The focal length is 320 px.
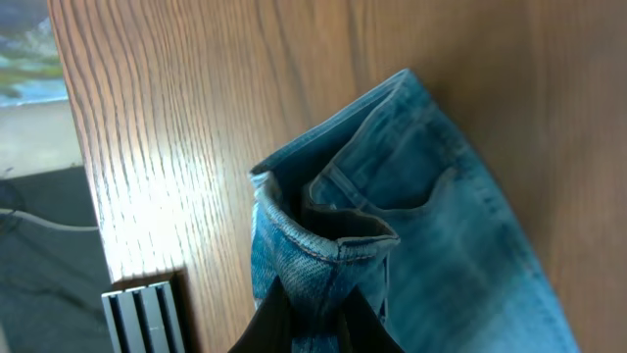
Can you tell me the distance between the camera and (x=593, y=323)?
364 mm

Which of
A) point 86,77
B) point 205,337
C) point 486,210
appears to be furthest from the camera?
point 486,210

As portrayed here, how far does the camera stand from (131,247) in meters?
0.295

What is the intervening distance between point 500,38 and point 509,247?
8.68 inches

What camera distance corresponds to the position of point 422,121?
1.037ft

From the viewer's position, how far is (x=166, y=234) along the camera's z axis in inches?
11.71

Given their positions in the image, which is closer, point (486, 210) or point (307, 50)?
point (307, 50)

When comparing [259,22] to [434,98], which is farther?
[434,98]

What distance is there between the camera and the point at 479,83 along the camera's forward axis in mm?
324

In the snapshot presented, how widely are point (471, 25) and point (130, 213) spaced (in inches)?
14.89

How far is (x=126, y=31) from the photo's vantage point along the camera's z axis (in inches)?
10.96

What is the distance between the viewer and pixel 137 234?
0.966 ft

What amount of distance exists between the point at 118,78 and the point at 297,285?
11.32 inches

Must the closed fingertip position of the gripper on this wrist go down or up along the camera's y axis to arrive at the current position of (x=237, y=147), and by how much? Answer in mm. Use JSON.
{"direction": "up", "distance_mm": 61}

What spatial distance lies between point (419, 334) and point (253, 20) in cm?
35.4

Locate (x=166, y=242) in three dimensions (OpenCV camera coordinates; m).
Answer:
(-0.141, 0.062, 0.298)

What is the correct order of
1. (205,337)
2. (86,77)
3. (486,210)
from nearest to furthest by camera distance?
(86,77), (205,337), (486,210)

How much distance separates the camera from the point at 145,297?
0.282 metres

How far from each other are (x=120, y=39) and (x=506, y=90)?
0.375m

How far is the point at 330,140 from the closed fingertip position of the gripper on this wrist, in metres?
0.216

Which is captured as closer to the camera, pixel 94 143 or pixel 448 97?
pixel 94 143

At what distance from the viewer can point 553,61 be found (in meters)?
0.332

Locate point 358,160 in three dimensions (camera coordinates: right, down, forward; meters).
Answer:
(0.039, -0.016, 0.297)

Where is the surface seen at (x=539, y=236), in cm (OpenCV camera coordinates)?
(24.6, 6.6, 34.7)

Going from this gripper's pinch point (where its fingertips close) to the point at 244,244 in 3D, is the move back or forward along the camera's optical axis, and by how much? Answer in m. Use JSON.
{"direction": "forward", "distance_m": 0.212}

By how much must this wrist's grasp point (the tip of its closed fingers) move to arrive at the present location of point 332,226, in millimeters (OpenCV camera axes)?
(8, -14, 32)

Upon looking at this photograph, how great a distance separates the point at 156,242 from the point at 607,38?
20.07 inches
